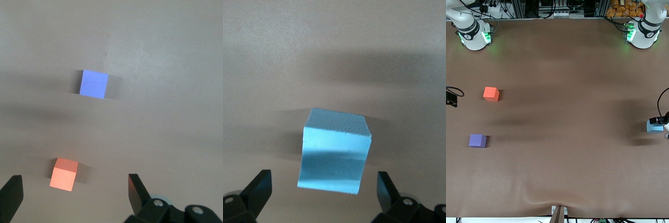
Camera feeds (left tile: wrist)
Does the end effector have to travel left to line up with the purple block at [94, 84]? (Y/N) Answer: N.
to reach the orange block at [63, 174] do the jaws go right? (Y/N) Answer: N.
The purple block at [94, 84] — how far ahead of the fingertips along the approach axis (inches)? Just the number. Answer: 10.8
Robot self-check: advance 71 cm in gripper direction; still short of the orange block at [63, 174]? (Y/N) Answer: N.
